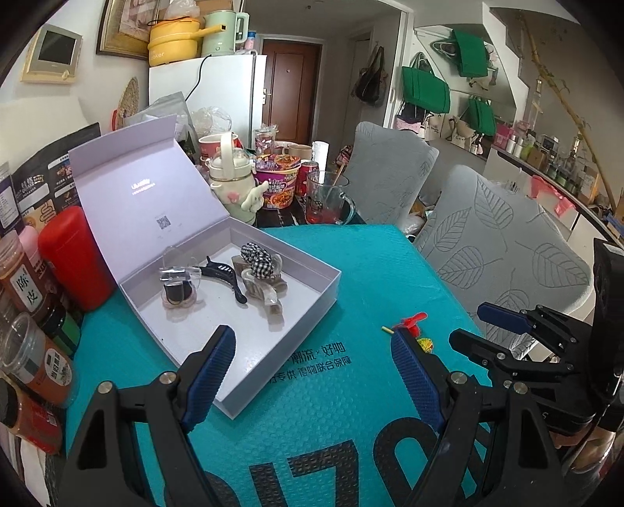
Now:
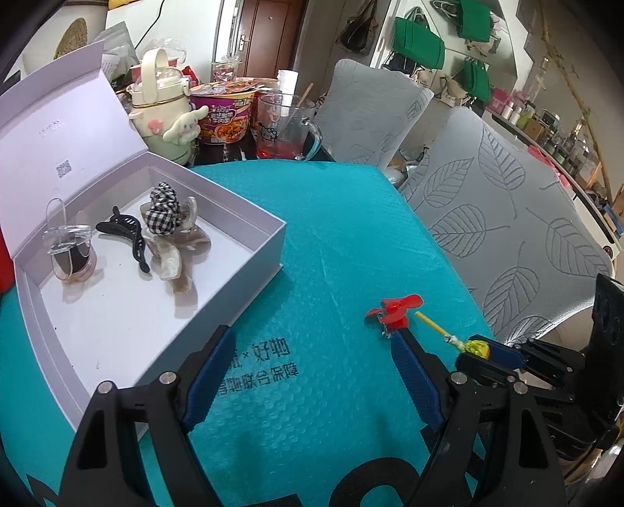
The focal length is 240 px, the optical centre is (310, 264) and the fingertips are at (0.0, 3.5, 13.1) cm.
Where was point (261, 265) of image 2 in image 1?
[325, 300]
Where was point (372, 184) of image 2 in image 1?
[394, 240]
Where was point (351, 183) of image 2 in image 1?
[379, 241]
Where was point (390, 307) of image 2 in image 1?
[406, 321]
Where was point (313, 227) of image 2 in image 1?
[354, 273]
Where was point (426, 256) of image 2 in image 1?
[433, 289]
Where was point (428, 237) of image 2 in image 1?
[434, 276]
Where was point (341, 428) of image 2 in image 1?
[379, 397]
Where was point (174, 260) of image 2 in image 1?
[273, 294]
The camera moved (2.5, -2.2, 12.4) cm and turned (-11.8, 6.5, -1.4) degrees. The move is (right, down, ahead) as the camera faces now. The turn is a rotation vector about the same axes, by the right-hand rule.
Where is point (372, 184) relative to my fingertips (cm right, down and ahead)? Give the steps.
Same point in image 1: (394, 240)
Lens distortion: small
Without the rotation = (394, 240) rotated by (11.8, -6.5, 1.4) degrees = (368, 192)
Parallax in y = 192 - 184 = 8 px, too small to triangulate
Depth by eye ~ 33.2 cm
Right of the camera ~ 9.1 cm
Down from the camera ~ -11.7 cm
Offset = (right, down, depth) - fingertips = (9.1, -11.7, 33.2) - (0.0, 3.5, 13.1) = (9.1, -15.2, 20.1) cm
Between the fingers? no
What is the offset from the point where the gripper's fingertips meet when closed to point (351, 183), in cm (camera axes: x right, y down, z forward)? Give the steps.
Same point in image 1: (379, 241)
Lens distortion: small
Without the rotation = (379, 241) rotated by (11.8, -6.5, 1.4) degrees = (354, 192)
Parallax in y = 192 - 183 = 9 px, too small to triangulate
Depth by eye ~ 32.4 cm
Right of the camera ~ 5.9 cm
Down from the camera ~ -11.5 cm
Offset = (right, down, depth) - fingertips = (5.9, -11.5, 32.4) - (0.0, 3.5, 13.1) = (5.9, -15.0, 19.3) cm
Between the fingers? no
